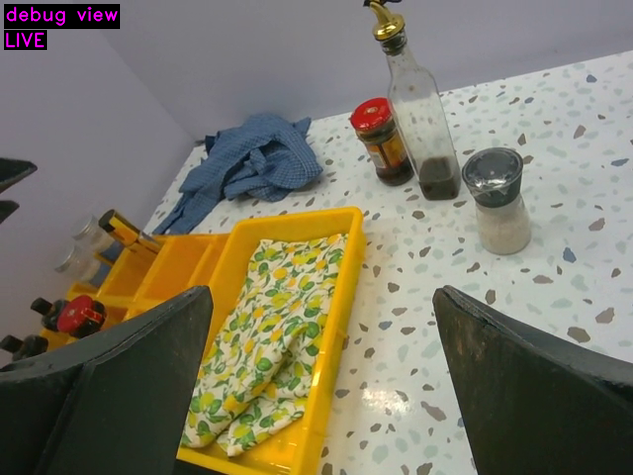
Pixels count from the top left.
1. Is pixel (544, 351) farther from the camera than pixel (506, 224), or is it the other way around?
That's pixel (506, 224).
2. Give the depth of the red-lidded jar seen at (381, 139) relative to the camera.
The red-lidded jar seen at (381, 139) sits about 57.8 cm away.
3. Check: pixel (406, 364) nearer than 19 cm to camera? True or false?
False.
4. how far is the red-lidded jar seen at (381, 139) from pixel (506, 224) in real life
It comes to 22.2 cm.
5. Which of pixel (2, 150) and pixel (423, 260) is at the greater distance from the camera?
I'd go with pixel (2, 150).
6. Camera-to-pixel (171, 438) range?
Maybe 11.2 cm.
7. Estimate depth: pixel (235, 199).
I'd say 85.0 cm.
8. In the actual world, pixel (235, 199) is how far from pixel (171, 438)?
I'd say 76.8 cm.
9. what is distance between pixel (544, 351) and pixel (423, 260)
It's about 47.8 cm.
